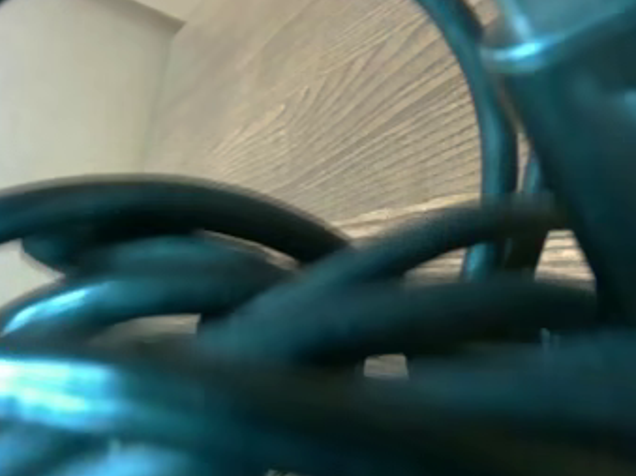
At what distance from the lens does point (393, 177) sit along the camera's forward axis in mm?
358

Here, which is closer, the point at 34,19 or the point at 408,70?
the point at 408,70

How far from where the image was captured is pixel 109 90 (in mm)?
907

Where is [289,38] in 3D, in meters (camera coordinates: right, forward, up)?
(-0.025, 0.543, 0.179)

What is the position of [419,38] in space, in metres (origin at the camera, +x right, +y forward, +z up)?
(0.061, 0.367, 0.121)

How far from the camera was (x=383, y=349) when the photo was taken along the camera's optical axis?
0.067 meters

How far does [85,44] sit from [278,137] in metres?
0.527

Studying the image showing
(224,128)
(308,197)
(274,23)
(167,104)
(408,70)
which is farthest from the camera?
(167,104)

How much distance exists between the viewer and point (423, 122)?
1.129ft

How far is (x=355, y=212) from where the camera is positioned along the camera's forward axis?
0.384m

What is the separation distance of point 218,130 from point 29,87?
1.179 feet

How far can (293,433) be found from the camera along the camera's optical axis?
0.057 meters

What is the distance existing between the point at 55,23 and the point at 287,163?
0.575 m

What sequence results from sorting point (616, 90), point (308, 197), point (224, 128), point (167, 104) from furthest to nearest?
point (167, 104)
point (224, 128)
point (308, 197)
point (616, 90)

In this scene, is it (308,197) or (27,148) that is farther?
(27,148)

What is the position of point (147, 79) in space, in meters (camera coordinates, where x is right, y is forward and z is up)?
(-0.265, 0.939, 0.246)

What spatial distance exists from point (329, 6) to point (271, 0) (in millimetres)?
147

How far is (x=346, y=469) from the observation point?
0.058 m

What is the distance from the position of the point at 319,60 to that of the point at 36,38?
563mm

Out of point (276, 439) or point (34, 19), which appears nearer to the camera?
point (276, 439)

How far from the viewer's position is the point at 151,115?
0.938 m

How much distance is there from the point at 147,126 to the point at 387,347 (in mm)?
928

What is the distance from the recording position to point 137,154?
92.7 centimetres
